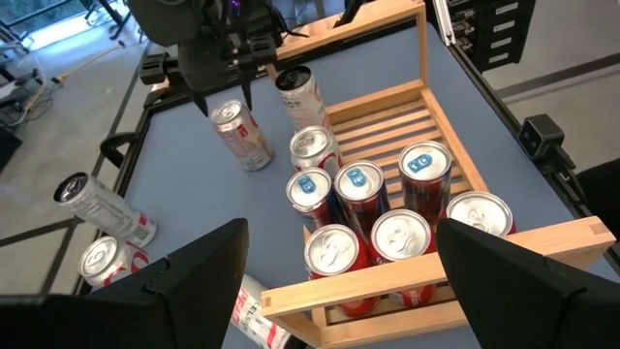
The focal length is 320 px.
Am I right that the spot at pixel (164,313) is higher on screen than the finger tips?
no
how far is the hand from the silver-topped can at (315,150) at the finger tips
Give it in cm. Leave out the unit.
28.7
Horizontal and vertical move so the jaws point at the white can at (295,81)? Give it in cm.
left by 3.5 / up by 3.1
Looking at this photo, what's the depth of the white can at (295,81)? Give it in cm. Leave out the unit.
44.0
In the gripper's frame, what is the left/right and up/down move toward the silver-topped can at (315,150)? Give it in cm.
left by 0.8 / down by 4.7
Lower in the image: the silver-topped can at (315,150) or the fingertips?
the fingertips
